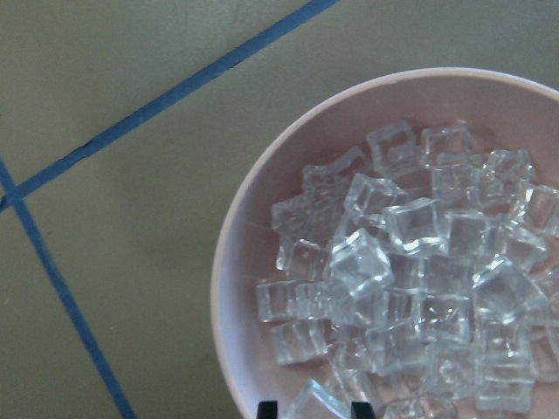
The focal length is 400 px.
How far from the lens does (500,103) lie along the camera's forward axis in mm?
182

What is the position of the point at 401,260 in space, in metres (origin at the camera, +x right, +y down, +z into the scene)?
(0.061, 0.026, 0.203)

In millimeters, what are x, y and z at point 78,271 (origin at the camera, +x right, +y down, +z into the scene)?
(-148, 47, 294)

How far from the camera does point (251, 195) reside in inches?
7.31

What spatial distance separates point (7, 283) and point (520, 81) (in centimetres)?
34.9

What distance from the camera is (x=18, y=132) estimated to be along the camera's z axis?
0.299m

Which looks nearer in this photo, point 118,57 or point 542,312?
point 542,312

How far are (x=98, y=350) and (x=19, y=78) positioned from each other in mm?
210

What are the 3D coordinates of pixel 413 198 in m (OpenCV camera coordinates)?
(0.071, -0.005, 0.215)

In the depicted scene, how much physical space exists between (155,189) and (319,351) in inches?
6.17

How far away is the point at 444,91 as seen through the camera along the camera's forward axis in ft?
0.596

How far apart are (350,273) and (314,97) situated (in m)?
0.140

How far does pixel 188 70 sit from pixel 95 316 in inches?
7.45

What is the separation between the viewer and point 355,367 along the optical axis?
0.224 m

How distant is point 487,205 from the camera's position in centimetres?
21.0

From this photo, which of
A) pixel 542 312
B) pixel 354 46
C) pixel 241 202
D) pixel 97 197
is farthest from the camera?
pixel 97 197

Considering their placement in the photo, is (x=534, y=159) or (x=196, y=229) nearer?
(x=534, y=159)

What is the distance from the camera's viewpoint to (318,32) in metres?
0.274

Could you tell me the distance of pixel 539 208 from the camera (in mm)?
205

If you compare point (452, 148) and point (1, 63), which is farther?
point (1, 63)

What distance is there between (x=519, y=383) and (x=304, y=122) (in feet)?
0.568

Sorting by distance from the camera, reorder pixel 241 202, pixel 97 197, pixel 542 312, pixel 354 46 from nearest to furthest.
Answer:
1. pixel 241 202
2. pixel 542 312
3. pixel 354 46
4. pixel 97 197

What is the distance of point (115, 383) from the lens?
0.292 meters
